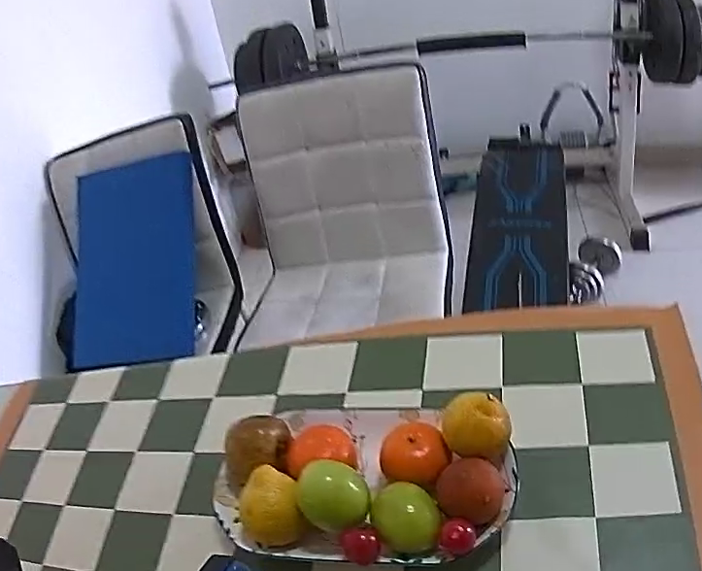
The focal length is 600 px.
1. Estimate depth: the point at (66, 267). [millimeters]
1386 millimeters
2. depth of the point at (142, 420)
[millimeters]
669 millimeters
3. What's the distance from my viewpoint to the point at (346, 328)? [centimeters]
117.6 centimeters
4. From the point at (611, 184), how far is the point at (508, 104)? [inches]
19.9 inches
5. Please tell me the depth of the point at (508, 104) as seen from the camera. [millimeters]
2183 millimeters
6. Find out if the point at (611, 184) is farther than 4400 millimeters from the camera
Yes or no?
no
